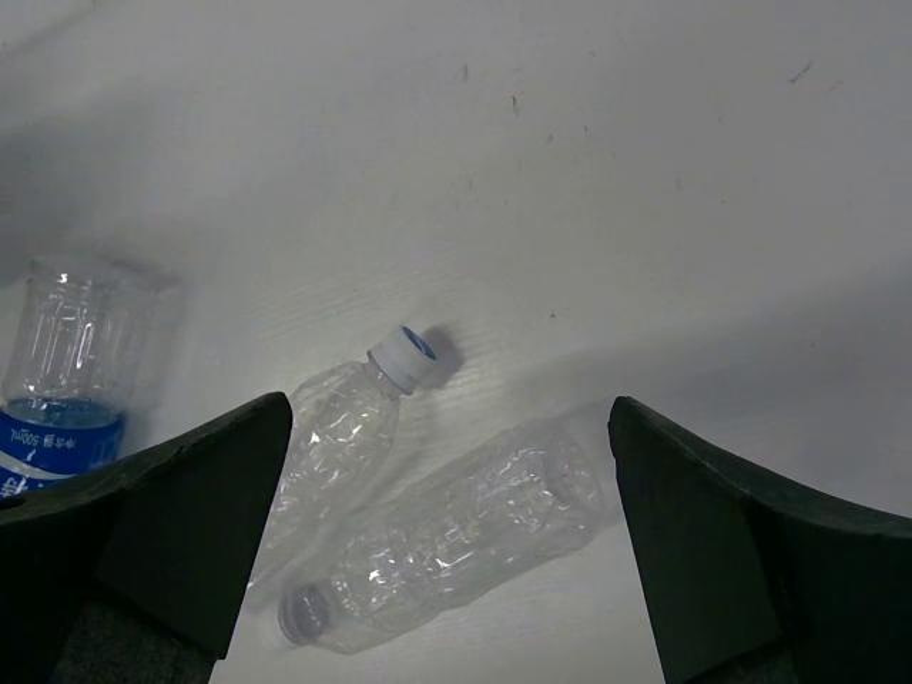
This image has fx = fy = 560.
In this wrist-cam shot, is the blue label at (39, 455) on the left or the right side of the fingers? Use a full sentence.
With the gripper as reference, the blue label at (39, 455) sits to the left.
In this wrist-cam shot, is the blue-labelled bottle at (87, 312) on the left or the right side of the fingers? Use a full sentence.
With the gripper as reference, the blue-labelled bottle at (87, 312) sits to the left.
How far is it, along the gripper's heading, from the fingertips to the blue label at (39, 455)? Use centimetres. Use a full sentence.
The approach-axis offset between the TCP and the blue label at (39, 455) is 6.4 centimetres.
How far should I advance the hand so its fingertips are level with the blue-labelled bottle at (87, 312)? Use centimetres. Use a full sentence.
Looking down the gripper's axis, the fingertips are behind the blue-labelled bottle at (87, 312) by 15.2 centimetres.
